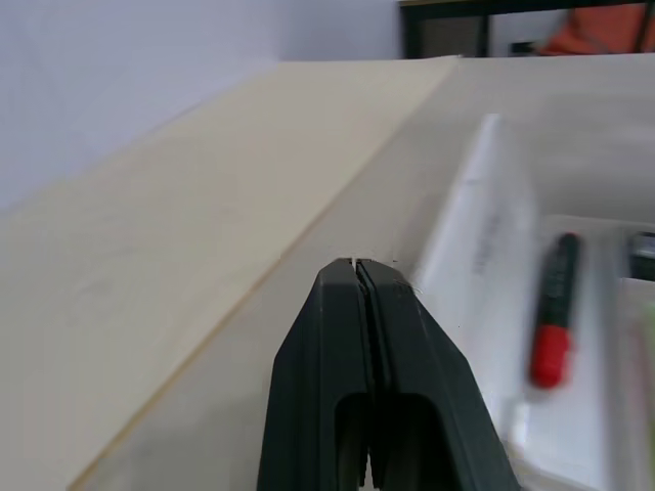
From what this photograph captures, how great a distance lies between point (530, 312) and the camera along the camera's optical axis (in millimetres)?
228

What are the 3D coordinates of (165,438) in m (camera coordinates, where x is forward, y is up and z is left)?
(0.208, -0.099, 0.083)

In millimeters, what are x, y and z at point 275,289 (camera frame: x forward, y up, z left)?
(288, -31, 36)

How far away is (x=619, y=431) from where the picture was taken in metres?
0.173

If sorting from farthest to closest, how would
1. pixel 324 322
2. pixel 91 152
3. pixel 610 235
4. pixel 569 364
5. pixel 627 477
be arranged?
pixel 91 152
pixel 610 235
pixel 569 364
pixel 627 477
pixel 324 322

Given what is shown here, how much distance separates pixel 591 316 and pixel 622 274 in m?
0.041

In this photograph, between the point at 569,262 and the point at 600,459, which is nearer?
the point at 600,459

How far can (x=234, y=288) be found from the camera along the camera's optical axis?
29.5 centimetres

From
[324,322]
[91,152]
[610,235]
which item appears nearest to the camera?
[324,322]

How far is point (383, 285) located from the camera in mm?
76

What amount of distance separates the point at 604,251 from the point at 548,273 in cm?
4.6

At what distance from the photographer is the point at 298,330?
70 mm

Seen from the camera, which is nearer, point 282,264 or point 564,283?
point 564,283

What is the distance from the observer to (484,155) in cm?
20.1

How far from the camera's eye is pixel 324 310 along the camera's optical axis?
7.0 cm

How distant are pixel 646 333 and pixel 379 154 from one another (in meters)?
0.283

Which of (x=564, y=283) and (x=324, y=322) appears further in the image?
(x=564, y=283)

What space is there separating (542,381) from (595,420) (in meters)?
0.025

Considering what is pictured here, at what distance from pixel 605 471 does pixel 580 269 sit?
0.396ft

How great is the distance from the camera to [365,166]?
409mm

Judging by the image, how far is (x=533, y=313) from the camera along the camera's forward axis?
22.7 cm

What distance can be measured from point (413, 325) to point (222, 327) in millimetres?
219

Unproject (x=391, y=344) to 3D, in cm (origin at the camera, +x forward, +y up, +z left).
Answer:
(6.4, -1.5, -1.0)
